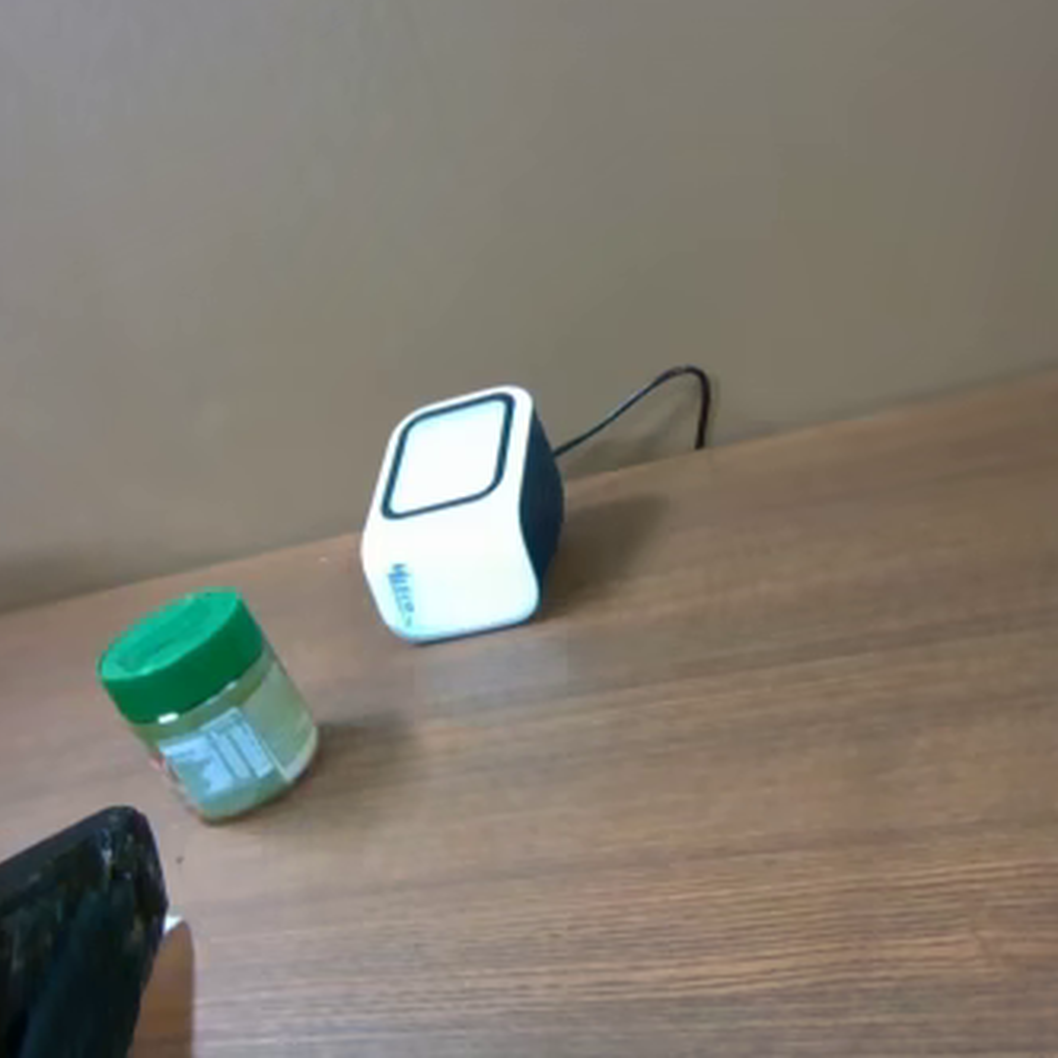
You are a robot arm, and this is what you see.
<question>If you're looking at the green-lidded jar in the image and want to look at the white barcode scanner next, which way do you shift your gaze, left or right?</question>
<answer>Right.</answer>
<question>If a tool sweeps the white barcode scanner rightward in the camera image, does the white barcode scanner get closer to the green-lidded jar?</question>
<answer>No.</answer>
